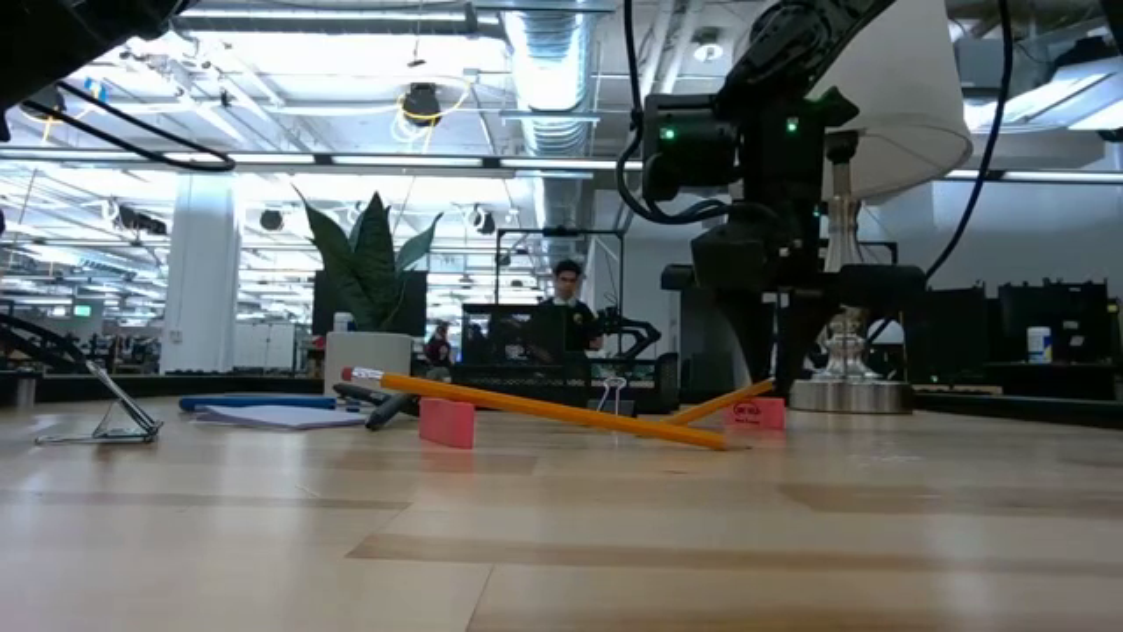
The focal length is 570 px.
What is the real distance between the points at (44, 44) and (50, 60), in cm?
1.0
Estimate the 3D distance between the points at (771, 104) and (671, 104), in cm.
8.1
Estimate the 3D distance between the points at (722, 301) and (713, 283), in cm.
6.3
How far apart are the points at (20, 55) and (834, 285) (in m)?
0.54
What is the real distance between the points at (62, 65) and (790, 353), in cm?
51.7
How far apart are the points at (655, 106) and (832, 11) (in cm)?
13.3
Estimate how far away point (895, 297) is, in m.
0.34
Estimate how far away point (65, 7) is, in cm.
29.1
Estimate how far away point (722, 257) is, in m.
0.37
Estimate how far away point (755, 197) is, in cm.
40.6
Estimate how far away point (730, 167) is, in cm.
41.6
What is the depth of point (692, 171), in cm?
41.0
